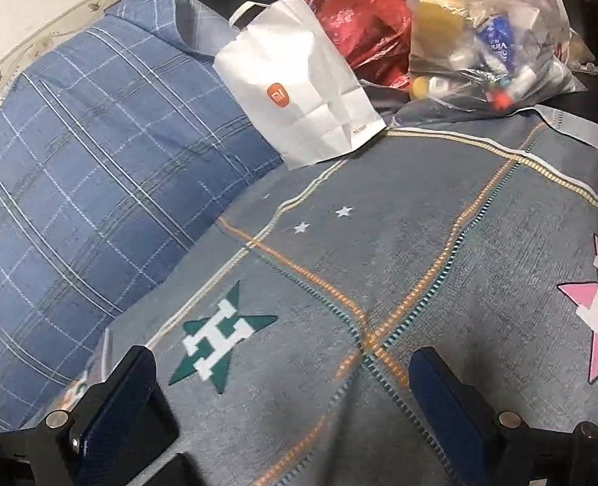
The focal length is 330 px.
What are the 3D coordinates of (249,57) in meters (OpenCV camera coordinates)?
(-0.062, -0.249, 0.383)

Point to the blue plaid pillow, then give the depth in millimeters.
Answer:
[51, 201], 379 millimeters

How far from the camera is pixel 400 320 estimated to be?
0.638 feet

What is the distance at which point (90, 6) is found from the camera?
21.34 inches

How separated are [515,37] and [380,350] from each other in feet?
1.220

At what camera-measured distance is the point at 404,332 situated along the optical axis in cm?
18.7

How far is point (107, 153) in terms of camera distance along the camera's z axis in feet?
1.365

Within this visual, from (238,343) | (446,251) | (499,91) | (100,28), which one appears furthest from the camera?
(100,28)

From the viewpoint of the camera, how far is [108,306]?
0.421m

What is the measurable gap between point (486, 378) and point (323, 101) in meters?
0.334

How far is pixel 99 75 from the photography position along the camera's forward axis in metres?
0.412

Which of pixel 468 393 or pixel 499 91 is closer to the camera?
pixel 468 393

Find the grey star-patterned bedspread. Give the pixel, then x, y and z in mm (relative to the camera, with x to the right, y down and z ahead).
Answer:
(432, 254), at (95, 8, 221)

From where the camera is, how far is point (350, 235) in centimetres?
28.1

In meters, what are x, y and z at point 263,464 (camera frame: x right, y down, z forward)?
(-0.019, 0.130, 0.159)

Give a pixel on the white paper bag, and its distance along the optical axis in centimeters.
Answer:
(305,91), 36.7 centimeters

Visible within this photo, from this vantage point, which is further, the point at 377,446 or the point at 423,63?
the point at 423,63

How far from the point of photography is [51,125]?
1.244ft

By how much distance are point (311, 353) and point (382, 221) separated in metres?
0.130

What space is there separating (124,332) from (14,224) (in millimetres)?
252
